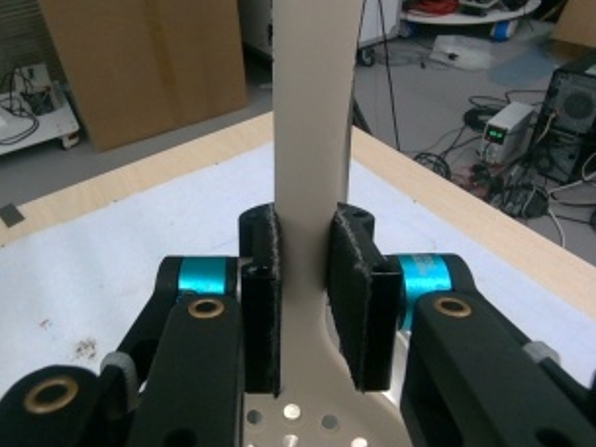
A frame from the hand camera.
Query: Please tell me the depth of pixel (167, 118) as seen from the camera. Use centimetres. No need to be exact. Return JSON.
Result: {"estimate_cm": 188}
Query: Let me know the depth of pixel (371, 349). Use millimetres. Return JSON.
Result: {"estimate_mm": 79}
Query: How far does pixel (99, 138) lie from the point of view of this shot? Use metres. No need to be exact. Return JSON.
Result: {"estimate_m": 1.77}
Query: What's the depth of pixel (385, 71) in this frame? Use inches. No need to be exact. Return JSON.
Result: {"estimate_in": 89}
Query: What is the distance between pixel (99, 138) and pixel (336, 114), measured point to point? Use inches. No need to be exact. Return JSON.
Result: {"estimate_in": 76}
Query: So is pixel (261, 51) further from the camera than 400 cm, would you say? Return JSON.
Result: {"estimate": false}
